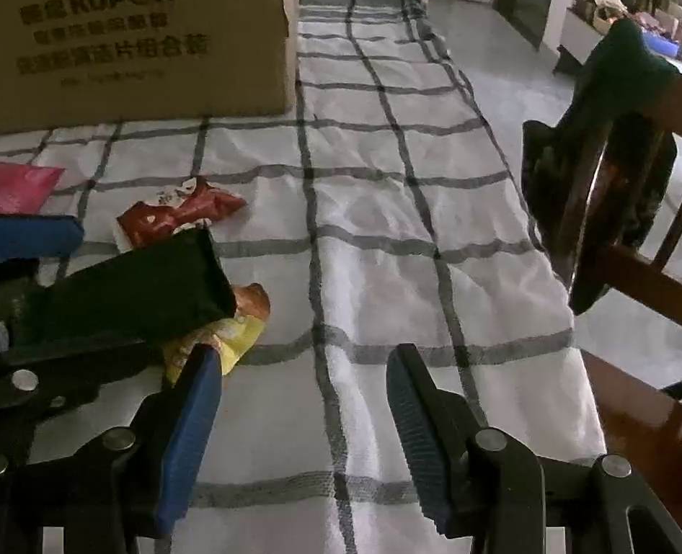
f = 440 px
Prompt: Determine whether the spot at (311, 416) is located at a distance greater than 10 cm from the camera. Answer yes or no.
Response: yes

Prompt: Determine whether the spot at (447, 385) is located at a distance greater than 40 cm from the camera. Answer yes or no.
Response: no

Prompt: Determine whether the spot at (293, 411) is located at a distance greater than 30 cm from the camera. Answer yes or no.
Response: no

Prompt: Determine whether the spot at (380, 396) is located at a distance greater than 7.8 cm from the camera. Answer yes or no.
Response: yes

Prompt: Determine whether the spot at (499, 180) is located at a distance greater than 10 cm from the camera. Answer yes or no.
Response: yes

Prompt: Determine whether the spot at (368, 397) is located at a distance greater than 33 cm from the camera. Answer yes or no.
Response: no

Prompt: Range to the spot at (386, 533) in cm?
Response: 12.1

